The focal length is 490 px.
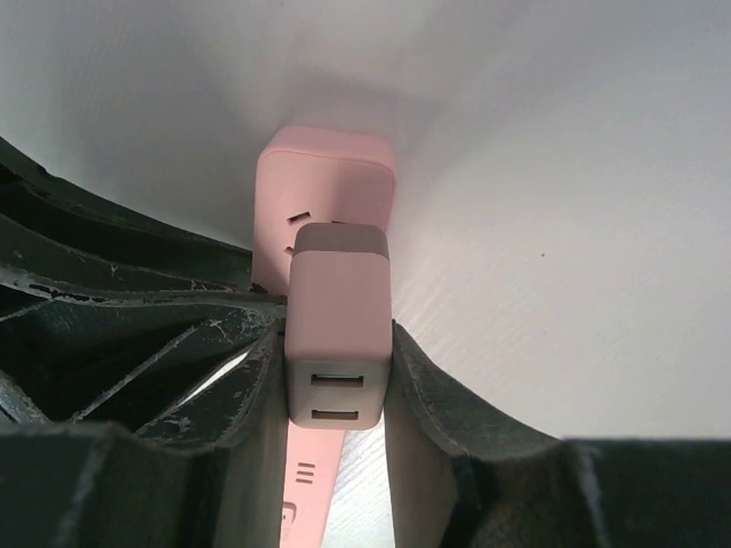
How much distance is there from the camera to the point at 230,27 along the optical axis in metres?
0.151

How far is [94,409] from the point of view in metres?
0.132

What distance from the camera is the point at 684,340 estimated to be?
0.714 ft

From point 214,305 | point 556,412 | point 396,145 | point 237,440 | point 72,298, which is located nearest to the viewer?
point 237,440

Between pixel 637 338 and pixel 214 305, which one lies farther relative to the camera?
pixel 637 338

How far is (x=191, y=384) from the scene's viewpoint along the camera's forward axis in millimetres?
154

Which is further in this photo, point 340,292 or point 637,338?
point 637,338

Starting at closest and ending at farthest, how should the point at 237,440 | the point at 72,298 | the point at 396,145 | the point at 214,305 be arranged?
1. the point at 237,440
2. the point at 72,298
3. the point at 214,305
4. the point at 396,145

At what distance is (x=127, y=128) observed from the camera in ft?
0.555

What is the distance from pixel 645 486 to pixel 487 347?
0.194m

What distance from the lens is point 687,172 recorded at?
6.88 inches

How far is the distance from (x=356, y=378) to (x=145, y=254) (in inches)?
3.21

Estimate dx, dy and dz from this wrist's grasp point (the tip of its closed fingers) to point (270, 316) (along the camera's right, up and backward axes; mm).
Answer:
(-24, 3, -14)

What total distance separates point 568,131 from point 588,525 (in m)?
0.160

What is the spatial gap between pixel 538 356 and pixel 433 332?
5.0 centimetres

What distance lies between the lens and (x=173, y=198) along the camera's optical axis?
0.184 metres

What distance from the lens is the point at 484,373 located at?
0.232m

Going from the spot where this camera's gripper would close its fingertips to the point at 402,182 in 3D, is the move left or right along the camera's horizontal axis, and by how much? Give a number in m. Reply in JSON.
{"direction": "right", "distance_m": 0.021}

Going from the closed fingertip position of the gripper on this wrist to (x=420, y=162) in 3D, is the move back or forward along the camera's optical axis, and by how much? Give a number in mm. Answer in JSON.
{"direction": "forward", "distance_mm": 25}

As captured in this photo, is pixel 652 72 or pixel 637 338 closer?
pixel 652 72

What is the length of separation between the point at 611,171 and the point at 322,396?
0.129 meters

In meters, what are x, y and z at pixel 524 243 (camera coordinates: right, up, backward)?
(0.061, 0.012, -0.192)

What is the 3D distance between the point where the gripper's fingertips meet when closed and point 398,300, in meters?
0.064

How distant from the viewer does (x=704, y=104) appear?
0.531 feet

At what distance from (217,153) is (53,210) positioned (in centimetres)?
6.1

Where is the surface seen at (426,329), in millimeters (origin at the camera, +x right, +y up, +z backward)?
(26, -24, -218)

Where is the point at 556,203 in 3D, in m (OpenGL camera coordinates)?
(0.069, 0.026, -0.182)
